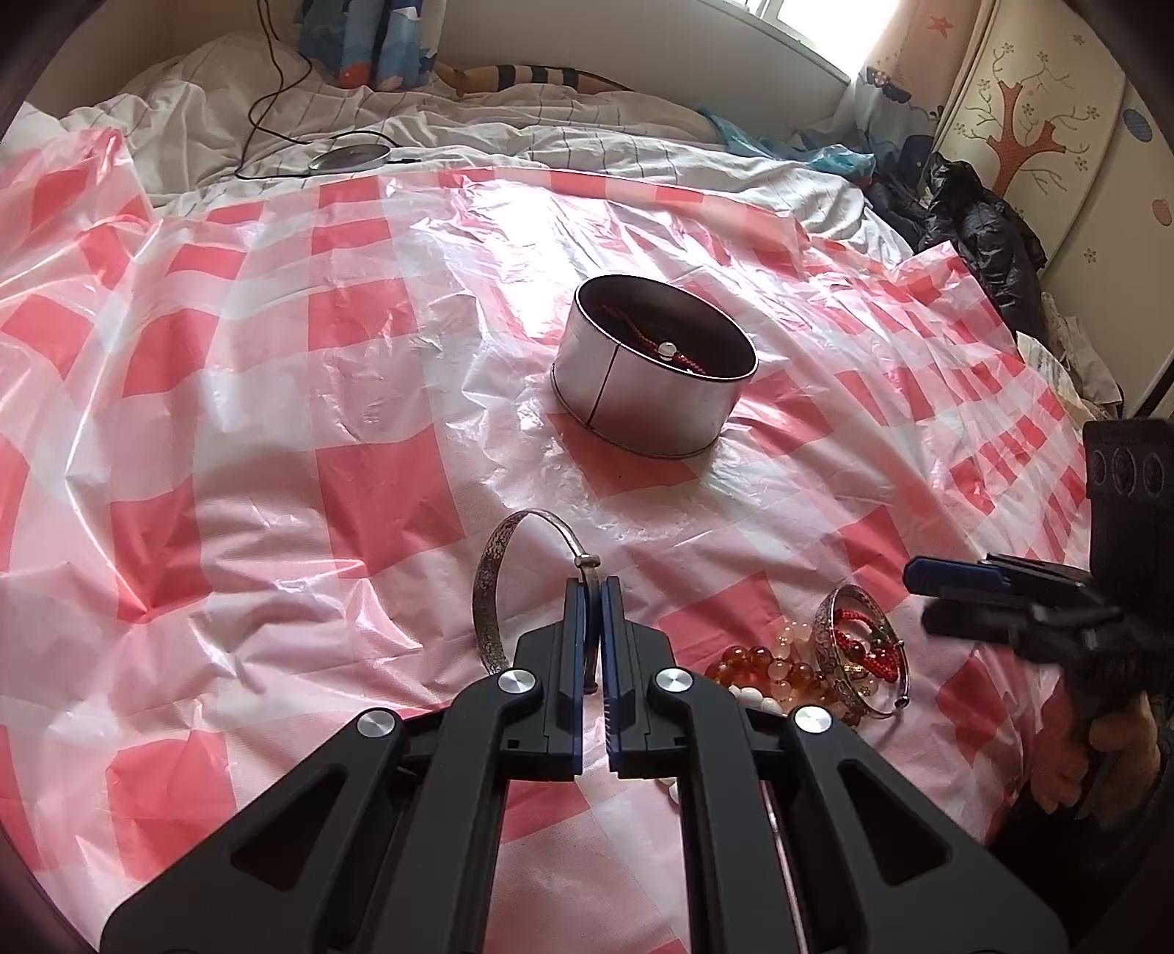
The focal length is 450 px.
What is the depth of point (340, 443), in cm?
16.8
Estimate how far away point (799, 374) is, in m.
0.27
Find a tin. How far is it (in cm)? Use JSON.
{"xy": [654, 386], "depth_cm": 19.1}
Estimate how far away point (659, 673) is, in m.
0.08
